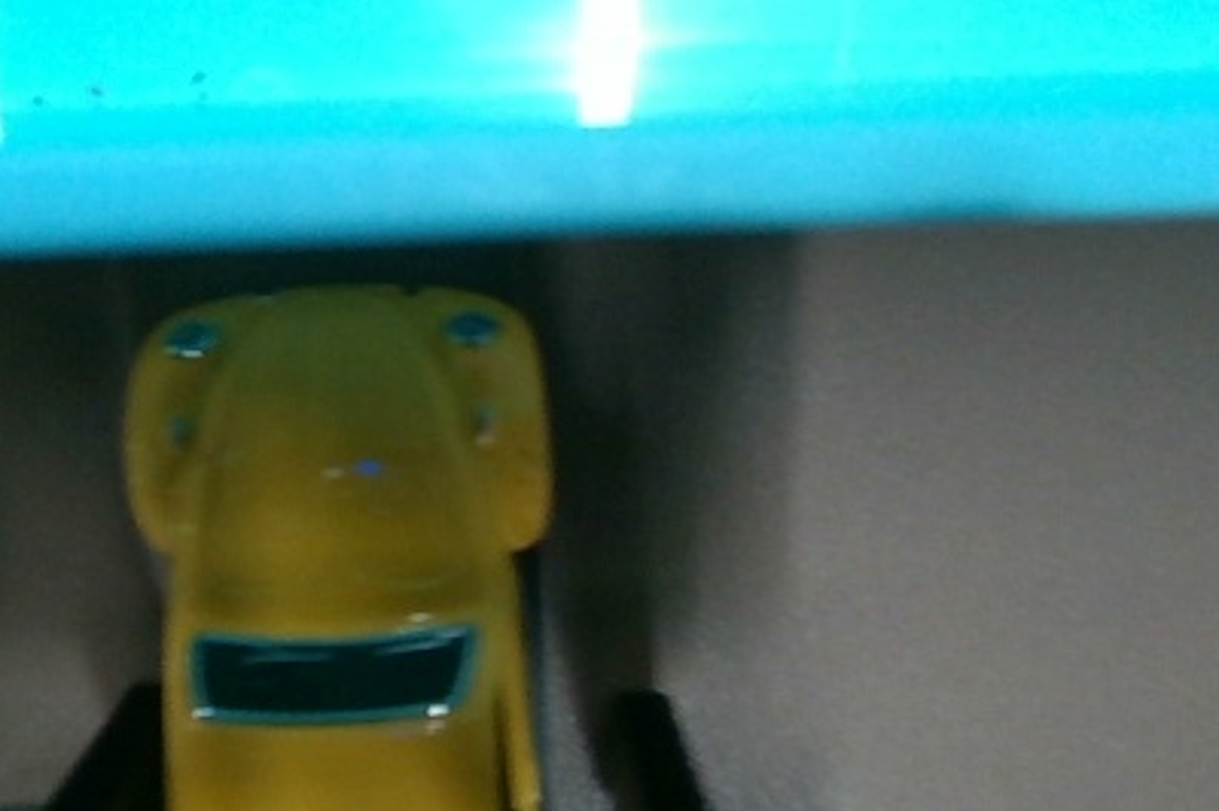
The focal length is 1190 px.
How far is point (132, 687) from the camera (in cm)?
15.5
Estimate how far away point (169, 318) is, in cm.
15.0
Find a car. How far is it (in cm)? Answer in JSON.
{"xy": [333, 446], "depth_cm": 12.8}
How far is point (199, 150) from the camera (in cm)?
12.7
